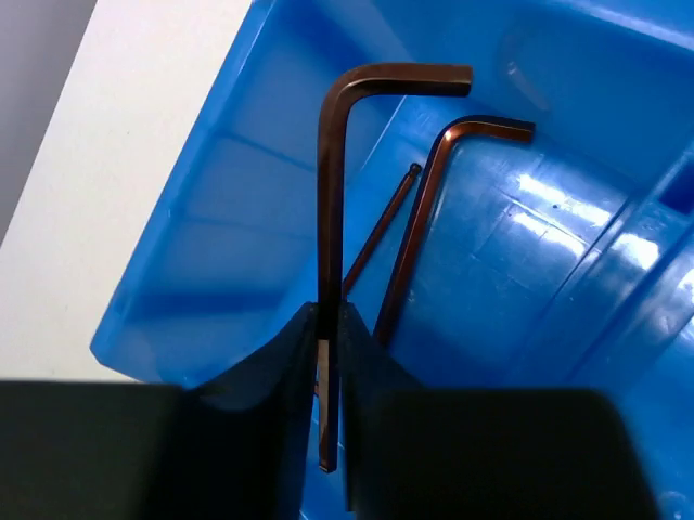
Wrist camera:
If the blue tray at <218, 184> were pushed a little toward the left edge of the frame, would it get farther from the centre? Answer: Yes.
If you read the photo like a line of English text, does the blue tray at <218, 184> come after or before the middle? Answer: Before.
